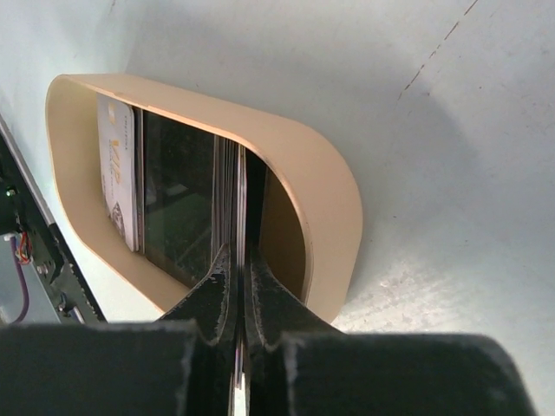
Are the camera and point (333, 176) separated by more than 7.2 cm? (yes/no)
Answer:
yes
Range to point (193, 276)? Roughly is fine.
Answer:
Its depth is about 18 cm.
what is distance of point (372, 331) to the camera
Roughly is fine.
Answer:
I'd say 16 cm.
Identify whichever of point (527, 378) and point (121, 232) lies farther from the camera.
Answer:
Point (121, 232), it's more distant.
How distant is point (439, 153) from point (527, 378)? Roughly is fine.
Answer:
8 cm or so.
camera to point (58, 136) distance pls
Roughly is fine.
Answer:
It's 21 cm away.
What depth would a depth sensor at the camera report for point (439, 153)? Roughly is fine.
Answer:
Close to 12 cm.
